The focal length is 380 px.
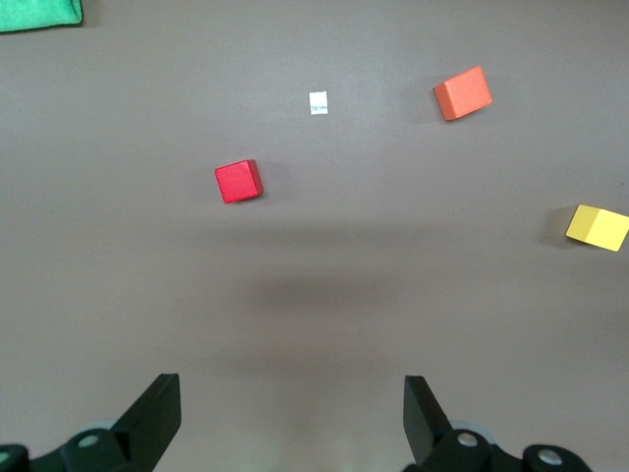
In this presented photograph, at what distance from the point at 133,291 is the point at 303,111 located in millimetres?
388

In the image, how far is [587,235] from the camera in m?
0.526

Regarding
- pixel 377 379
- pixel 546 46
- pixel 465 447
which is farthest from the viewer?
pixel 377 379

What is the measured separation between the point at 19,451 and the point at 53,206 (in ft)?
1.918

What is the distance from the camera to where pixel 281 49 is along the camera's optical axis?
0.510m

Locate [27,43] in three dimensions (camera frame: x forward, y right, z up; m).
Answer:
(0.515, -0.395, 0.267)

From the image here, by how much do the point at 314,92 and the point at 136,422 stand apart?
1.593ft

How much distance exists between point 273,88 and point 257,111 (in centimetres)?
3.9

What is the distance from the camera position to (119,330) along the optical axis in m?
0.626

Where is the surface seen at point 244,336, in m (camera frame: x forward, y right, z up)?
(0.623, -0.120, -0.158)

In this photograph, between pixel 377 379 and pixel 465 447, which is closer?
pixel 465 447

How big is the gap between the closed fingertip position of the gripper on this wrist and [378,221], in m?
0.426

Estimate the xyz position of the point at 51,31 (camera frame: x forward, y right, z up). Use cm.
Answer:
(51.0, -35.9, 28.1)

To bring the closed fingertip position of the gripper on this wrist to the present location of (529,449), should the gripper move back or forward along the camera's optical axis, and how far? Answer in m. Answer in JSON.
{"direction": "back", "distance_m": 0.065}

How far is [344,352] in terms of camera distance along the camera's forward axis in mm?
625

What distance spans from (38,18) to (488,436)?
93.3 cm

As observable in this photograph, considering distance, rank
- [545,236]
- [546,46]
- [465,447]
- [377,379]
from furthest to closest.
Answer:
[377,379] > [545,236] > [546,46] > [465,447]

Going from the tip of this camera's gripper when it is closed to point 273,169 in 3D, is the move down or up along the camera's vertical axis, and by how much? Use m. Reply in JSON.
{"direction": "up", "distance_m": 0.165}

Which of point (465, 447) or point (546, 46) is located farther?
point (546, 46)

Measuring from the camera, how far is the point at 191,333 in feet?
2.047

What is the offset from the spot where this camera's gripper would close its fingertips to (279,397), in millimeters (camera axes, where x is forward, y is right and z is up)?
(487, -55, -208)

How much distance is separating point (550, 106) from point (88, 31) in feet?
2.087

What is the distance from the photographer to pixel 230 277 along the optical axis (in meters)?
0.597

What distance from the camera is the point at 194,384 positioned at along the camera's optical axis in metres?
0.648

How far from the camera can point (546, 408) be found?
641 millimetres

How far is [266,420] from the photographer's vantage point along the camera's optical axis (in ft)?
2.181

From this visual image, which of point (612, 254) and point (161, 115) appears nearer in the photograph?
point (161, 115)
